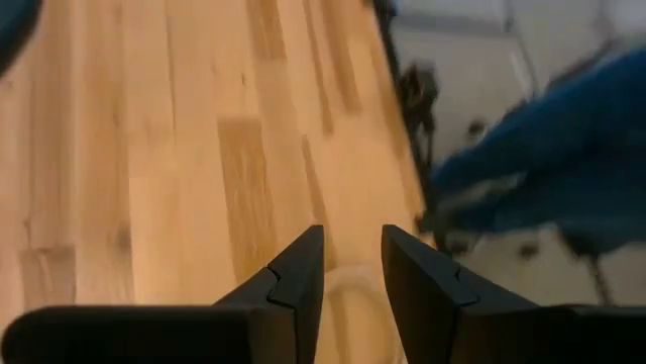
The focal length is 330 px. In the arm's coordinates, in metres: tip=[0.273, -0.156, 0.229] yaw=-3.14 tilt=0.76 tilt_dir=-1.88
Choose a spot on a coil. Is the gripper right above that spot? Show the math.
Coil: pixel (352, 283)
Going straight down, the gripper lands at: (269, 288)
Offset right in the picture ≈ 0.088 m
Offset up in the picture ≈ 0.006 m
Picture right, in the arm's axes = (cos(yaw), sin(yaw)) = (cos(-3.14), sin(-3.14)) = (-1.000, -0.002)
Picture up, in the arm's axes = (-sin(yaw), cos(yaw)) = (0.002, -1.000)
Move = offset right × picture right + offset up × picture up = 0.088 × (-1.000, -0.002) + 0.006 × (0.002, -1.000) = (-0.088, -0.006) m
Goal = tip + move = (0.273, -0.156) + (-0.088, -0.006) = (0.185, -0.162) m
Distance to move = √((-0.088)² + (-0.006)²) = 0.088 m
Lined up (within 0.02 m)? 0.088 ≥ 0.02, so no
